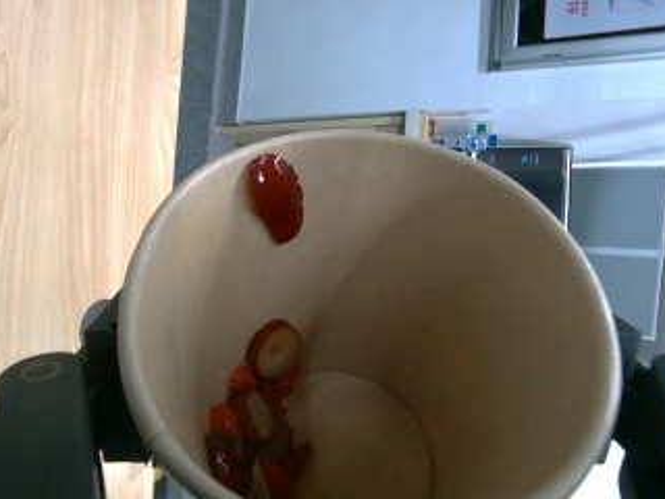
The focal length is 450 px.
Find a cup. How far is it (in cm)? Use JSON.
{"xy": [431, 281], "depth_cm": 11.6}
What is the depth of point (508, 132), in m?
1.496
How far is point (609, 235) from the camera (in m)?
1.767
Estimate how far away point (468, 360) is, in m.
0.106
